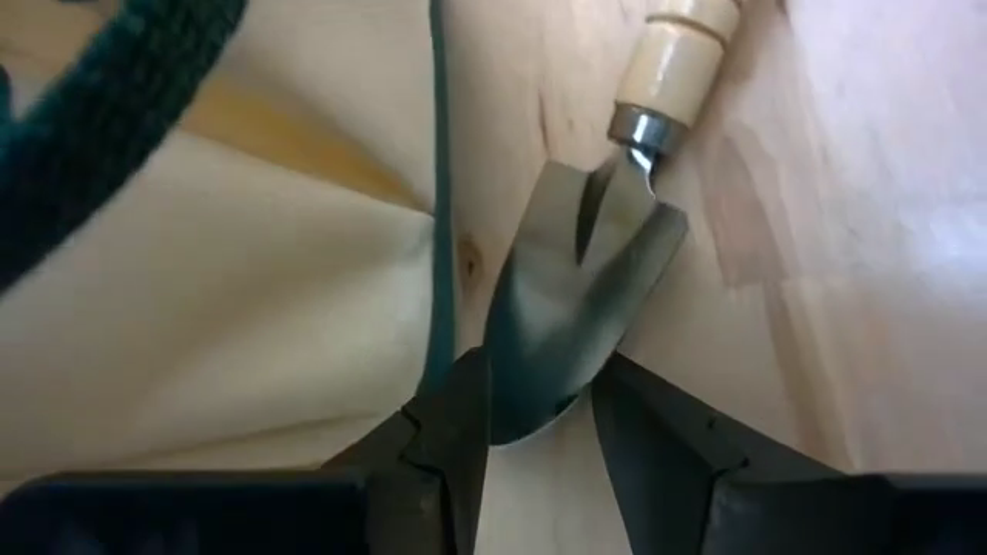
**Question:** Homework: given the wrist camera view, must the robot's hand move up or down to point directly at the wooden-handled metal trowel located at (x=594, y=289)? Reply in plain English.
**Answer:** Up in the wrist-cam view.

